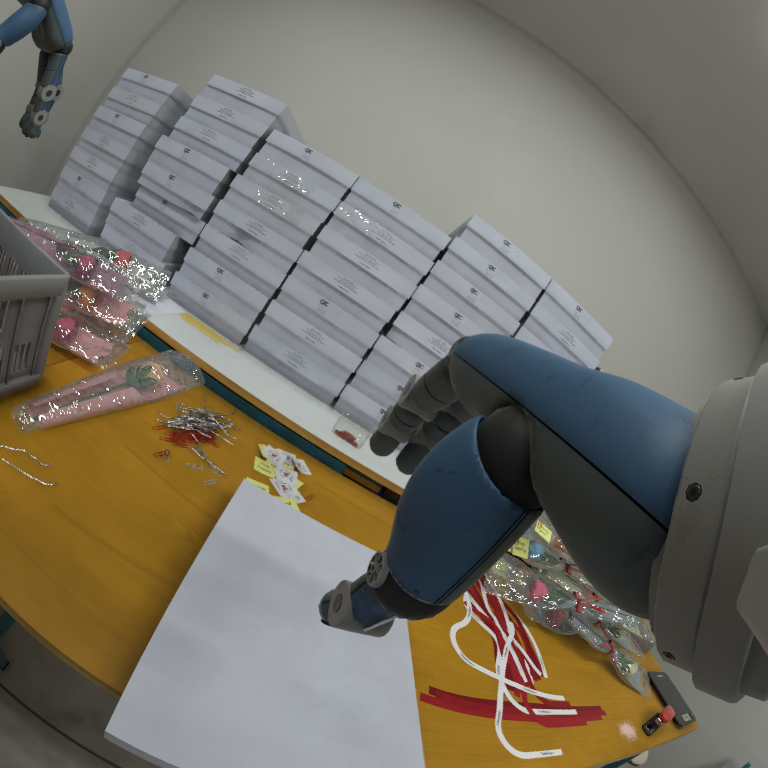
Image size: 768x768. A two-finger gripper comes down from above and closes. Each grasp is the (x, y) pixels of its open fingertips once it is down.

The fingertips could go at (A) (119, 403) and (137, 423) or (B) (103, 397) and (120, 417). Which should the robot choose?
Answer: B

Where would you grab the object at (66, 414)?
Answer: [[82, 398], [104, 425]]

